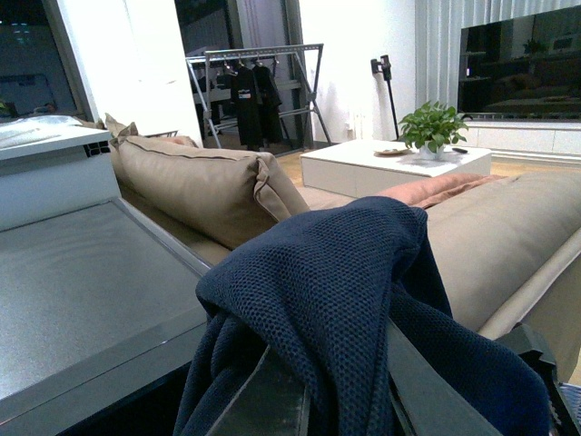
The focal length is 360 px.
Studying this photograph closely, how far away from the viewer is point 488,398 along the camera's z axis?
0.11 meters

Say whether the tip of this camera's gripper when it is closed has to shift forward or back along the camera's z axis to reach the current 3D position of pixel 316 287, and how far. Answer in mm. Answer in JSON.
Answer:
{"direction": "back", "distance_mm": 32}

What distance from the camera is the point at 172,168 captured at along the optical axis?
78.6 centimetres

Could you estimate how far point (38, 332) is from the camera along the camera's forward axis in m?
0.27

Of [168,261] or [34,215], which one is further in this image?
[34,215]

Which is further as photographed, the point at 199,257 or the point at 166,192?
the point at 166,192

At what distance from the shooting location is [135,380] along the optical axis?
0.21m

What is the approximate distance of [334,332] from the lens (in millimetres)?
64

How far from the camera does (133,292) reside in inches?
12.05

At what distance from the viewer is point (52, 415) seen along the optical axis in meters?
0.19

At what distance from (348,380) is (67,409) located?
0.20 meters

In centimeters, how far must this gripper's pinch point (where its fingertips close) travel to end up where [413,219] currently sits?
3.2

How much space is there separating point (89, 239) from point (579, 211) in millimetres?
956

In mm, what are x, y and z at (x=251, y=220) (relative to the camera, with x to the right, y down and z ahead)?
(-67, -6, 646)

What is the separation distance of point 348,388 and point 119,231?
46.4 centimetres

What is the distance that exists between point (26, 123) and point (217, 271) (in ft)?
2.23

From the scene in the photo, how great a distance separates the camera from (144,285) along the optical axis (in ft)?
1.03

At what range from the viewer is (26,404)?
19.6cm

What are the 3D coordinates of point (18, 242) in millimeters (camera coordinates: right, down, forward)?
(-361, 25, 478)

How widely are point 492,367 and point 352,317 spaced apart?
6.6 centimetres

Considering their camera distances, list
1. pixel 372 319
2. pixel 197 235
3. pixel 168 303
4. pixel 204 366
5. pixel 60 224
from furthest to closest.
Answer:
1. pixel 197 235
2. pixel 60 224
3. pixel 168 303
4. pixel 204 366
5. pixel 372 319

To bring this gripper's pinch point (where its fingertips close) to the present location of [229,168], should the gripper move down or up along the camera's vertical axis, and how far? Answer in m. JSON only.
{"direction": "up", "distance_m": 0.115}

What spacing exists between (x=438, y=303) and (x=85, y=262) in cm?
36.9

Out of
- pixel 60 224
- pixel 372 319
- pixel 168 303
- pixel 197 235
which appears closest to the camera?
pixel 372 319

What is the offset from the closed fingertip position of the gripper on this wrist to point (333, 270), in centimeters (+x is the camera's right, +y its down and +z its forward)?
(-0.2, -0.9, -2.9)

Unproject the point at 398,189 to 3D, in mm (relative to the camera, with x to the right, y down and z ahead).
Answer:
(302, -95, 1011)

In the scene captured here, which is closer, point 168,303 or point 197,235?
point 168,303
